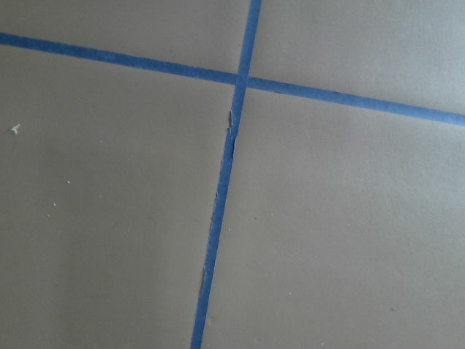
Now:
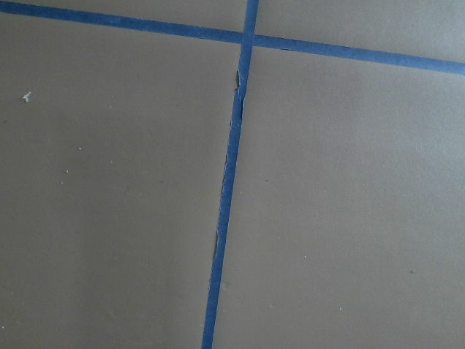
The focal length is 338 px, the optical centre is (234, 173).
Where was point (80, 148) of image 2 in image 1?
[69, 182]
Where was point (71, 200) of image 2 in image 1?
[58, 233]
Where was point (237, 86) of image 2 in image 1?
[229, 126]
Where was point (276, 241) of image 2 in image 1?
[262, 278]
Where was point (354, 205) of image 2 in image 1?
[339, 244]
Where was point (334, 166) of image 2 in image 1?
[321, 207]
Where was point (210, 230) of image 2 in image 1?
[198, 266]
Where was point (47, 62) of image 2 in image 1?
[38, 95]
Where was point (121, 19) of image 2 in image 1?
[115, 55]
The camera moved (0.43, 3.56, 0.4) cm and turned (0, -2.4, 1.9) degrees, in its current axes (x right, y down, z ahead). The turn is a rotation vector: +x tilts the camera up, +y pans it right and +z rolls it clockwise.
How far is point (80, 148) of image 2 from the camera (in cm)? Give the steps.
Same point in image 1: (69, 182)
Lens distortion: small
Corrected for the turn = (69, 182) rotated by (0, 2.4, -1.9) degrees = (87, 187)
Shift in y = 187 - 148 = 39 px
Pixels from centre = 187 - 173 = 14 px
Depth = (focal length * move down - pixels from centre * move ahead) / shift = (338 * 3.56 - 14 * 0.4) / 39 = (1203.28 - 5.6) / 39 = 1197.68 / 39 = 30.7 cm
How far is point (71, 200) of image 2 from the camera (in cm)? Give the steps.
Same point in image 1: (58, 233)
Lens distortion: small
Corrected for the turn = (58, 233) rotated by (0, 2.4, -1.9) degrees = (78, 237)
Shift in y = 237 - 200 = 37 px
Pixels from centre = 237 - 173 = 64 px
Depth = (focal length * move down - pixels from centre * move ahead) / shift = (338 * 3.56 - 64 * 0.4) / 37 = (1203.28 - 25.6) / 37 = 1177.68 / 37 = 31.8 cm
